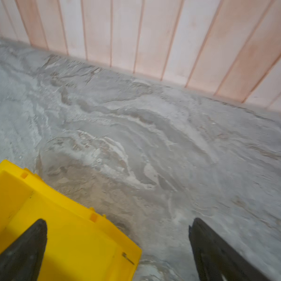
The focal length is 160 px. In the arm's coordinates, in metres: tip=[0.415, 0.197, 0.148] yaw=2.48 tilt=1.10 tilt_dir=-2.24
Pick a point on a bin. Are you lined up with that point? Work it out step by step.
Bin: pixel (1, 219)
Going straight down, the gripper lands at: (115, 239)
Offset right in the image ~ -0.145 m
Offset up in the image ~ 0.025 m
Image right, in the arm's axes = (cos(yaw), sin(yaw)) = (cos(2.48), sin(2.48)) = (-0.789, 0.614)
Image up, in the arm's axes = (-sin(yaw), cos(yaw)) = (-0.614, -0.789)
Move = offset right * image right + offset up * image up = -0.145 * (-0.789, 0.614) + 0.025 * (-0.614, -0.789) = (0.099, -0.109) m
Target = tip + move = (0.415, 0.197) + (0.099, -0.109) = (0.514, 0.088) m
Length of the move = sqrt(0.099**2 + (-0.109)**2) = 0.147 m
Lined up (within 0.02 m)? 0.147 >= 0.02, so no
